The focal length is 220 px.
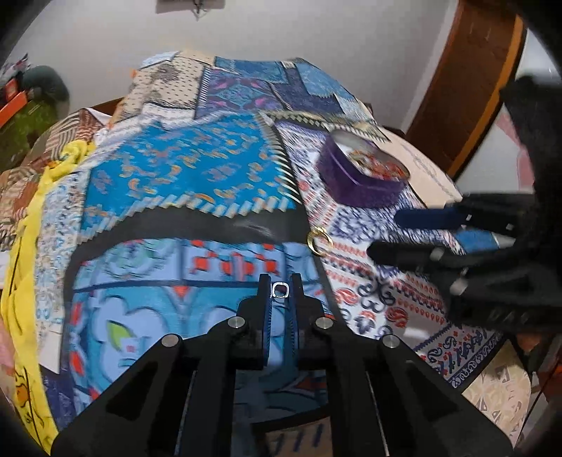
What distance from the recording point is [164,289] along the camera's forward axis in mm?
100

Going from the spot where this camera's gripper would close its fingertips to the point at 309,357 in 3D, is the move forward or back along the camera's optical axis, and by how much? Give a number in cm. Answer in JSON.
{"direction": "back", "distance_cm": 6.6}

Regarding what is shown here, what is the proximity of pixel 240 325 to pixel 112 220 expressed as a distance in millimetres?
139

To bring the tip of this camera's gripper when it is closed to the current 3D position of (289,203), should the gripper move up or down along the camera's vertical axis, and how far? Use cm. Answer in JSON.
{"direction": "up", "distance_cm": 5.3}

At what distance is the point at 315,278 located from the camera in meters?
0.146

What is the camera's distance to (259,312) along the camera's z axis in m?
0.085

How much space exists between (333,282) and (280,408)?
0.306ft

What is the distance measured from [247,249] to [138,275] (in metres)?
0.069

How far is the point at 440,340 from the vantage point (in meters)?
0.106

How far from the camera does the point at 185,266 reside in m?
0.111

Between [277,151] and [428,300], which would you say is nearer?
[428,300]

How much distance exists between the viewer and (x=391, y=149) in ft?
1.052

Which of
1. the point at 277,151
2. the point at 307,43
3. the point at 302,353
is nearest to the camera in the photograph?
the point at 302,353

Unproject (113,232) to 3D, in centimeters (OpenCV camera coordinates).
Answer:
(-12.4, 0.5, 12.3)

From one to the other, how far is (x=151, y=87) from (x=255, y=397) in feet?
1.900

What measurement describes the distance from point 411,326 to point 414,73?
225.8cm

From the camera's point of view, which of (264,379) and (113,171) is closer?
(264,379)

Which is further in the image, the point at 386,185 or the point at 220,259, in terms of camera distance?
the point at 386,185

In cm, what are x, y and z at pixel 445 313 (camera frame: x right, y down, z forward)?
(12.5, 6.6, 12.0)

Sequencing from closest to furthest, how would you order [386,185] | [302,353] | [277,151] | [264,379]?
[302,353] → [264,379] → [386,185] → [277,151]

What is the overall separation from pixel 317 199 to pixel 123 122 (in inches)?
18.11

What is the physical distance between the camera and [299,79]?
0.613 m

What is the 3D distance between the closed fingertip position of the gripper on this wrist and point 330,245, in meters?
0.056

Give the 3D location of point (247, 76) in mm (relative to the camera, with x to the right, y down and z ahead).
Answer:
(-109, -472, 552)

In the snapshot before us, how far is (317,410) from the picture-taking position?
0.083 meters

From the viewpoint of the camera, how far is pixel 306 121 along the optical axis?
0.283 m

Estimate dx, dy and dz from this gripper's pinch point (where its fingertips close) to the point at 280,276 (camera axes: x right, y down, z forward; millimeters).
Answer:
(-1, -4, 2)
